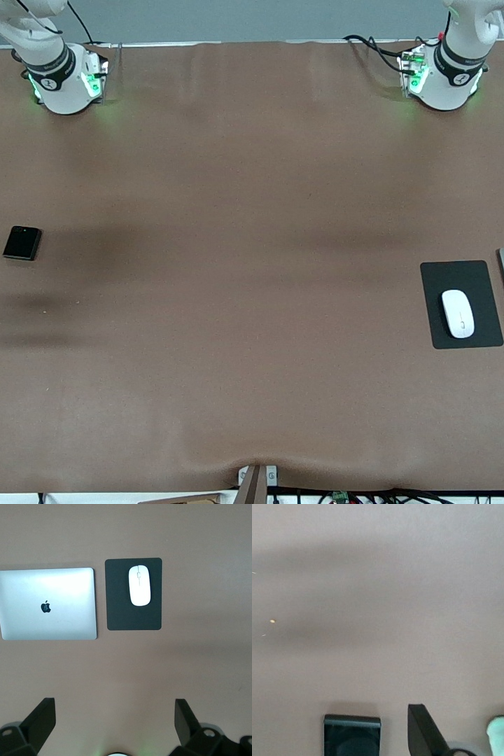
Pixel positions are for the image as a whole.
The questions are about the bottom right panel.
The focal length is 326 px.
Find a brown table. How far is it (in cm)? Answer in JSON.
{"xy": [332, 517], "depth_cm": 36.6}
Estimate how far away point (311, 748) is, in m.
0.428
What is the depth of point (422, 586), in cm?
37.0
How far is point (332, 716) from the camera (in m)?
0.412
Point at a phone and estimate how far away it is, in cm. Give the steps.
Location: (353, 747)
Opposite edges: (324, 746), (379, 749)
Apparent size = √((379 - 324)² + (749 - 746)²) = 55 px
True size ≈ 7.0 cm
Distance = focal length × true size / apparent size = 326 × 7.0 / 55 = 41.5 cm
